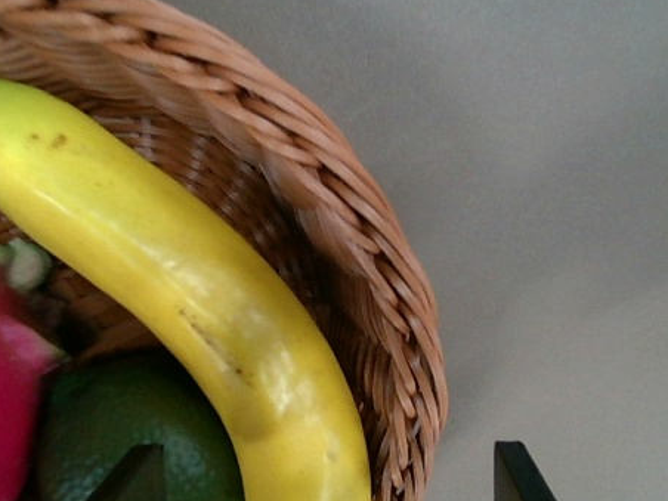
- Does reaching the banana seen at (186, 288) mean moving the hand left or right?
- Left, I think.
